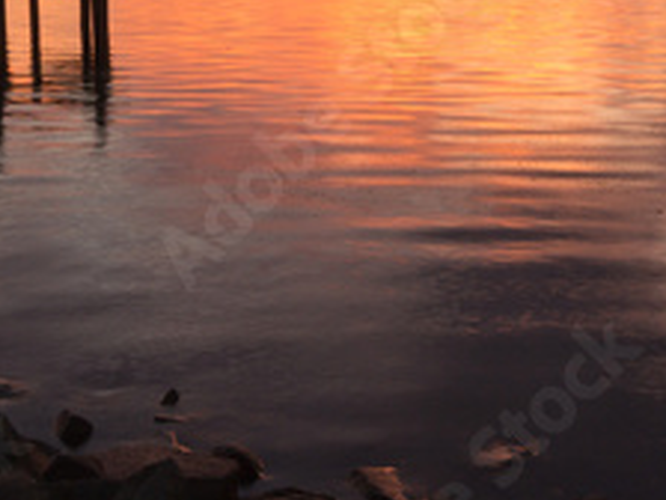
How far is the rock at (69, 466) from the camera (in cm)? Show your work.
Endpoints: (44, 471), (101, 471)
True size ~ 36.8 cm
Size in pixels = 101 - 44 = 57 px
Focal length ~ 1180 px
Distance from the camera = focal length * true size / size in pixels = 1180 * 36.8 / 57 = 761.8 cm
